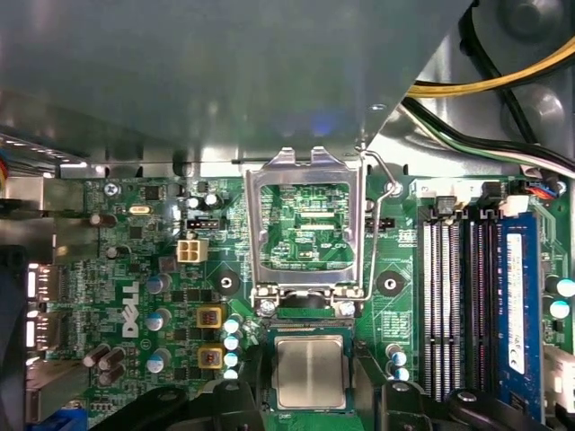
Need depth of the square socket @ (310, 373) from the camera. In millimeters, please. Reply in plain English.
The estimated depth of the square socket @ (310, 373) from the camera is 154 millimeters.

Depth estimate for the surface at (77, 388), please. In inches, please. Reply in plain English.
The distance between the lens and the surface at (77, 388) is 6.3 inches.

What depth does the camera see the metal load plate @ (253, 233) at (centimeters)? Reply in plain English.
Seen from the camera, the metal load plate @ (253, 233) lies at a depth of 14.9 centimeters.

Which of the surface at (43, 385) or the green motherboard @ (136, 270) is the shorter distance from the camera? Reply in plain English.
Of the two, the surface at (43, 385) and the green motherboard @ (136, 270), the one nearest the camera is the surface at (43, 385).

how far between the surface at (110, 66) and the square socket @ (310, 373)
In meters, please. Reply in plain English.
As the crow flies, the surface at (110, 66) to the square socket @ (310, 373) is 0.136 meters.

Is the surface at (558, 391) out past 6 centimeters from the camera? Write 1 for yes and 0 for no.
1

